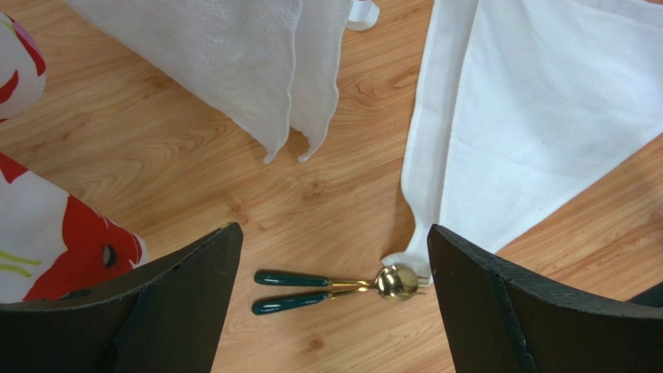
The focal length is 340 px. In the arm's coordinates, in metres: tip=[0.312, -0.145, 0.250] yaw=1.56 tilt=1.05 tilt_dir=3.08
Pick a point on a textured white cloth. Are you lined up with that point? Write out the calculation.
Textured white cloth: pixel (539, 109)
Going straight down, the gripper lands at: (319, 242)
Gap right in the image ~ 0.284 m
Gap up in the image ~ 0.173 m
Image right, in the arm's axes = (cos(yaw), sin(yaw)) = (cos(1.56), sin(1.56)) = (0.011, 1.000)
Image up, in the arm's axes = (-sin(yaw), cos(yaw)) = (-1.000, 0.011)
Move = gap right * image right + gap up * image up = 0.284 * (0.011, 1.000) + 0.173 * (-1.000, 0.011) = (-0.170, 0.286) m
Goal = tip + move = (0.312, -0.145) + (-0.170, 0.286) = (0.142, 0.141) m
Distance to move = sqrt((-0.170)**2 + 0.286**2) = 0.333 m
Lined up (within 0.02 m)? 0.333 >= 0.02, so no
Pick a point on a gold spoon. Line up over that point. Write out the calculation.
Gold spoon: pixel (397, 281)
Going straight down, the gripper lands at: (319, 242)
Gap right in the image ~ 0.090 m
Gap up in the image ~ -0.044 m
Image right, in the arm's axes = (cos(yaw), sin(yaw)) = (cos(1.56), sin(1.56)) = (0.011, 1.000)
Image up, in the arm's axes = (-sin(yaw), cos(yaw)) = (-1.000, 0.011)
Move = gap right * image right + gap up * image up = 0.090 * (0.011, 1.000) + (-0.044) * (-1.000, 0.011) = (0.045, 0.090) m
Goal = tip + move = (0.312, -0.145) + (0.045, 0.090) = (0.357, -0.055) m
Distance to move = sqrt(0.045**2 + 0.090**2) = 0.101 m
Lined up already (within 0.02 m)? 0.101 >= 0.02, so no
